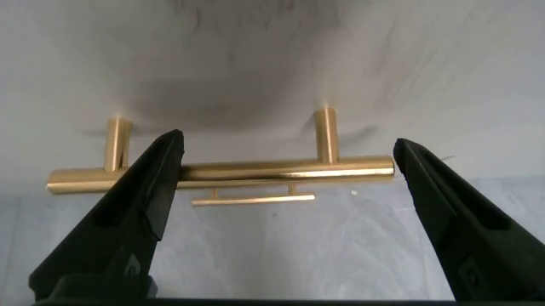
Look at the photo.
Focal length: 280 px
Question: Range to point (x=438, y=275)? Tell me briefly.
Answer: Maybe 0.533 meters.

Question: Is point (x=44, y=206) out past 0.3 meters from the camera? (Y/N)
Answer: Y

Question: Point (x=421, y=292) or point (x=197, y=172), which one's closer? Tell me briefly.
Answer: I'd say point (x=197, y=172).

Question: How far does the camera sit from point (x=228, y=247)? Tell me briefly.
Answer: 0.547 meters.

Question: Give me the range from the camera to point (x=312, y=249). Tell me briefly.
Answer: Its depth is about 0.545 meters.

